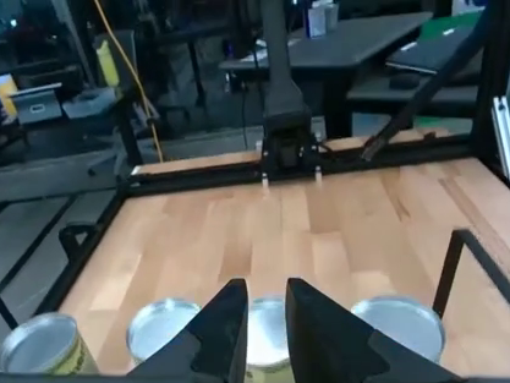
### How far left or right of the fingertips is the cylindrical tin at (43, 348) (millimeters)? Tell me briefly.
Approximately 162mm to the left.

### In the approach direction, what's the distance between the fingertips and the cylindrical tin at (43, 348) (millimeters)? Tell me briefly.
172mm from the fingertips.

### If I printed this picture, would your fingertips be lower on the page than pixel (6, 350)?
No.

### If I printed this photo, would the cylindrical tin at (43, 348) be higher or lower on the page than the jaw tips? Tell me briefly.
The cylindrical tin at (43, 348) is lower in the photo.

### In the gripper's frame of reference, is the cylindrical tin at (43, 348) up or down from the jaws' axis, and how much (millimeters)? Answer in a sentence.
Shift 150mm down.

